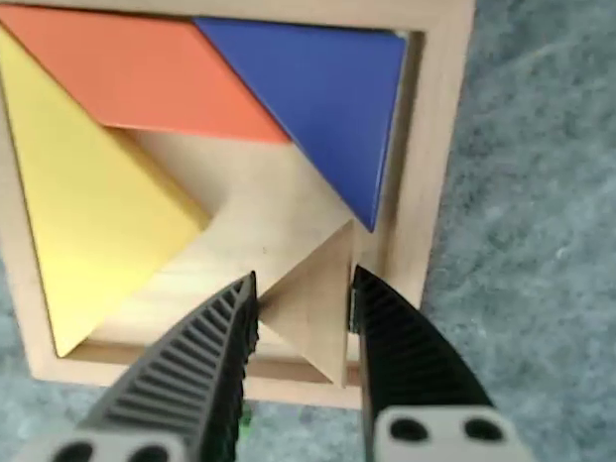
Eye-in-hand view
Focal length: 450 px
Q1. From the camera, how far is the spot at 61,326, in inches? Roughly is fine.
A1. 5 in

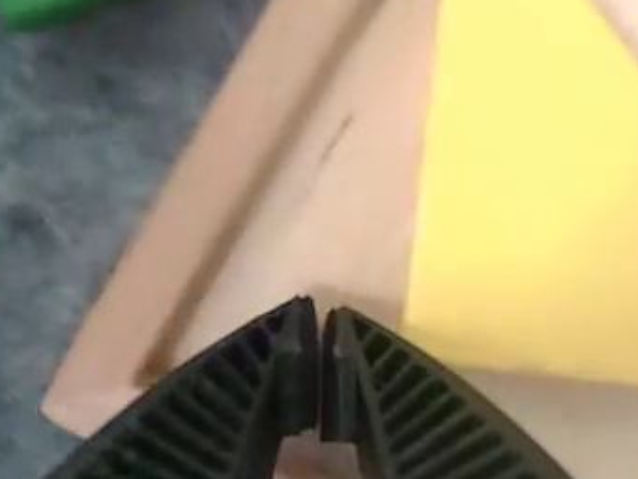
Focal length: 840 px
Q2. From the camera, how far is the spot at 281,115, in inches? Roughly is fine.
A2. 5 in

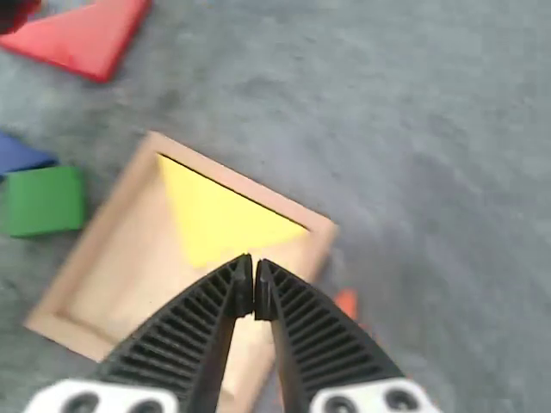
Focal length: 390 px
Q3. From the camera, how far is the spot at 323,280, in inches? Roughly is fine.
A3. 9 in

